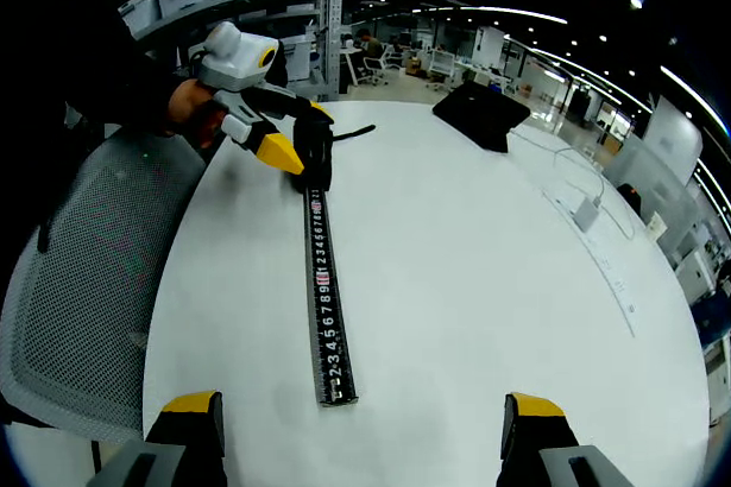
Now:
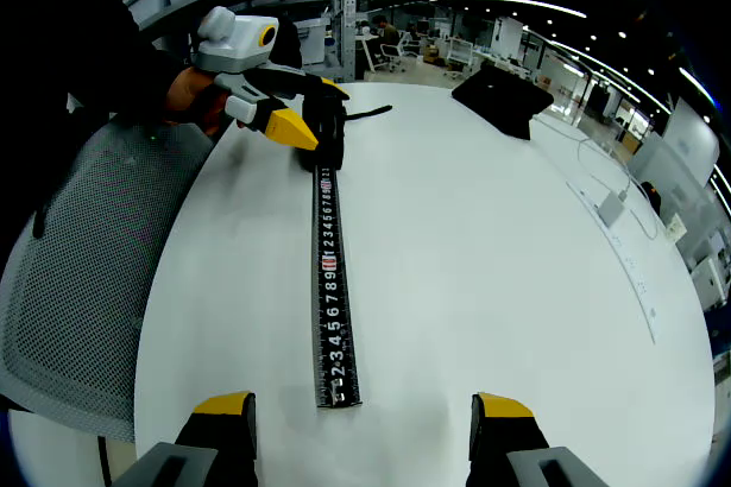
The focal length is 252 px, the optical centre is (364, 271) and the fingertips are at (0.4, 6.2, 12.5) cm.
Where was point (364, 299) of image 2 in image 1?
[356, 311]
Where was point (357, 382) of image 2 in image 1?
[353, 381]
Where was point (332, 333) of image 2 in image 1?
[328, 339]
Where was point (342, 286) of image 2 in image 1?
[336, 299]
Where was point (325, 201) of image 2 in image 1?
[316, 221]
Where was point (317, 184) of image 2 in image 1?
[308, 205]
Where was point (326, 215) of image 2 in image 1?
[317, 235]
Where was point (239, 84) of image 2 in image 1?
[236, 104]
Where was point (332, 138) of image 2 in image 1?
[320, 162]
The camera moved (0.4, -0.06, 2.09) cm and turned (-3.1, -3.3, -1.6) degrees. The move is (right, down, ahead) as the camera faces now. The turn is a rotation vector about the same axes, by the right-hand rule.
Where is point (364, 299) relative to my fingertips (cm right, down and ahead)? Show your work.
Match in image 1: (356, 311)
Lens distortion: small
Corrected for the turn = (356, 311) rotated by (3.1, 3.3, 1.6) degrees = (370, 297)
Disparity in x = 370 − 364 = 6 px, too small to triangulate
Depth ≈ 18.2 cm
Right of the camera = (x − centre x) × depth ÷ focal length = (364 − 364) × 18.2 ÷ 252 = 0.0 cm
Down from the camera = (y − centre y) × depth ÷ focal length = (299 − 271) × 18.2 ÷ 252 = 2.0 cm
From the fingertips = (right, down, depth) − fingertips = (0.0, 2.0, 18.2) − (0.4, 6.2, 12.5) = (-0.4, -4.2, 5.7) cm
Would closing now pinch that exact spot? no
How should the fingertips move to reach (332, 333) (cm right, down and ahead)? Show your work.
Match in image 1: (328, 339)
Lens distortion: too large to triangulate
Depth ≈ 15.5 cm
Right of the camera = (x − centre x) × depth ÷ focal length = (332 − 364) × 15.5 ÷ 252 = -2.0 cm
Down from the camera = (y − centre y) × depth ÷ focal length = (333 − 271) × 15.5 ÷ 252 = 3.8 cm
From the fingertips = (right, down, depth) − fingertips = (-2.0, 3.8, 15.5) − (0.4, 6.2, 12.5) = (-2.4, -2.4, 3.0) cm
Would closing now pinch that exact spot? no
